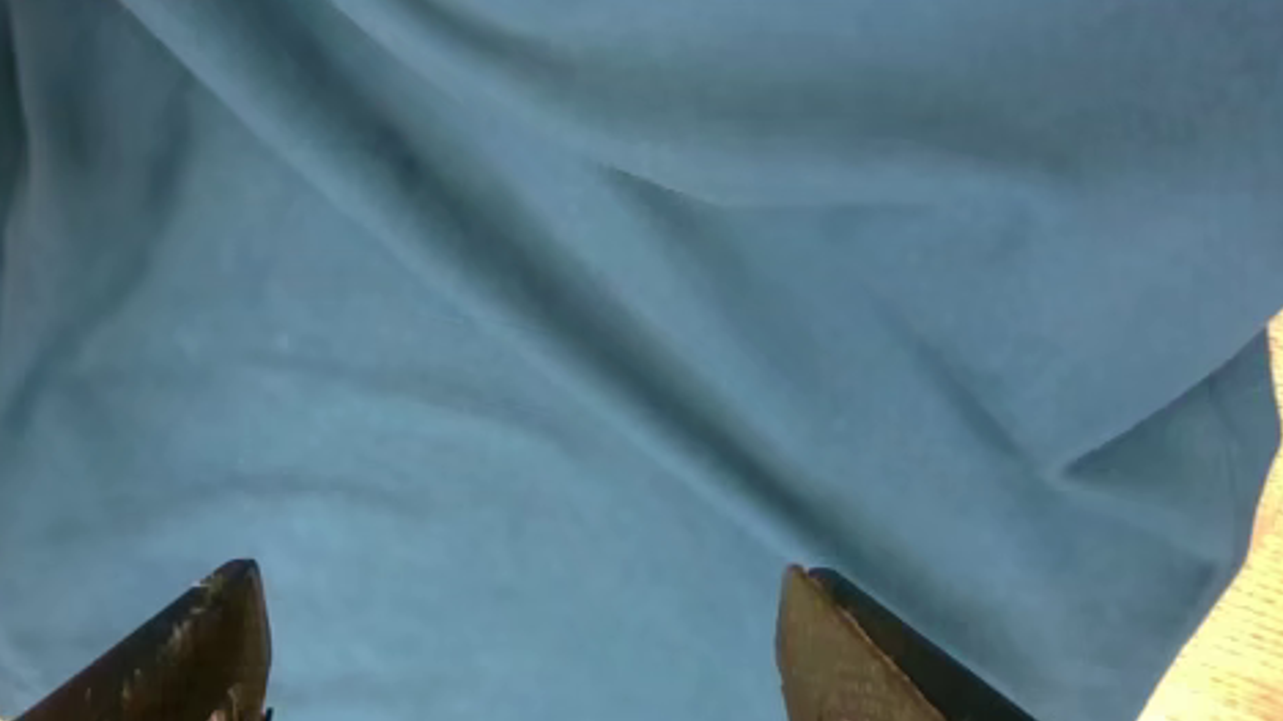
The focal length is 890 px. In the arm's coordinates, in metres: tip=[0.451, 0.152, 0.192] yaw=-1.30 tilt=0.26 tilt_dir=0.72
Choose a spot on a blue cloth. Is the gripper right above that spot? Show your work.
Blue cloth: at (585, 201)
Going straight down, the gripper lands at: (617, 272)
Gap right in the image ≈ -0.011 m
Gap up in the image ≈ 0.023 m
Image right, in the arm's axes = (cos(yaw), sin(yaw)) = (cos(-1.30), sin(-1.30)) = (0.267, -0.964)
Image up, in the arm's axes = (-sin(yaw), cos(yaw)) = (0.964, 0.267)
Move = gap right × image right + gap up × image up = -0.011 × (0.267, -0.964) + 0.023 × (0.964, 0.267) = (0.019, 0.017) m
Goal = tip + move = (0.451, 0.152) + (0.019, 0.017) = (0.470, 0.169) m
Length of the move = √(0.019² + 0.017²) = 0.025 m
Lined up (within 0.02 m)? 0.025 ≥ 0.02, so no
